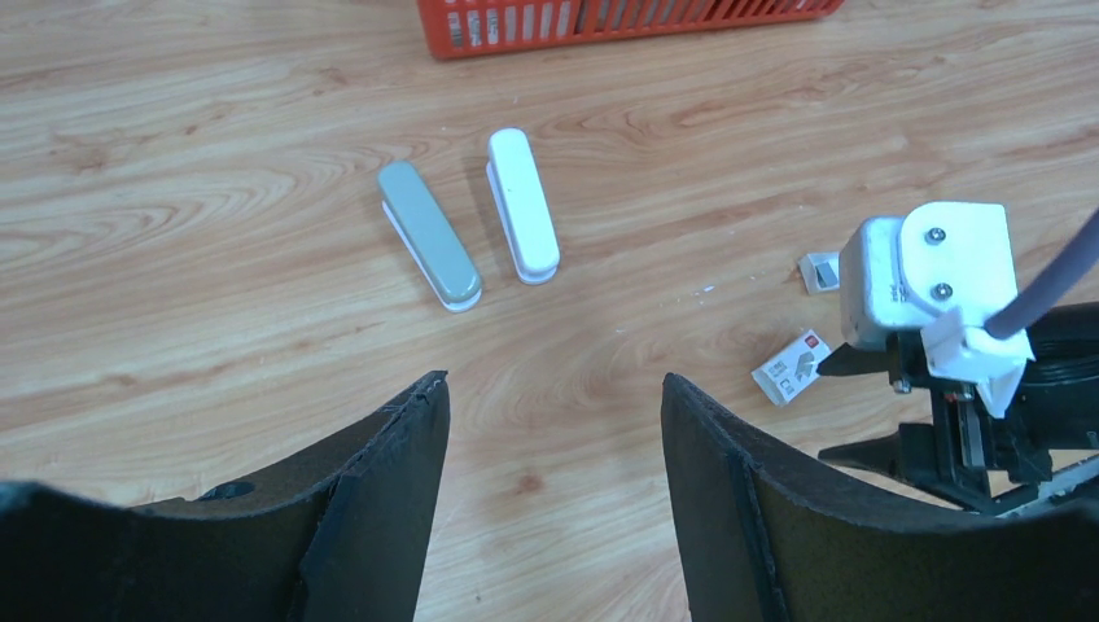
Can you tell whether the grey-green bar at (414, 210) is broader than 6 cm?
no
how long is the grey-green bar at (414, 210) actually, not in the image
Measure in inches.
It measures roughly 4.3 in.
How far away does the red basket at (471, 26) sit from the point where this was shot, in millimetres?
The red basket at (471, 26) sits about 424 mm away.
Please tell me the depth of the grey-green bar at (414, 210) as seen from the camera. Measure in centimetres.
It's 36.9 cm away.
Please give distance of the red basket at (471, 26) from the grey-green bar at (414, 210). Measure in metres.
The distance is about 0.163 m.
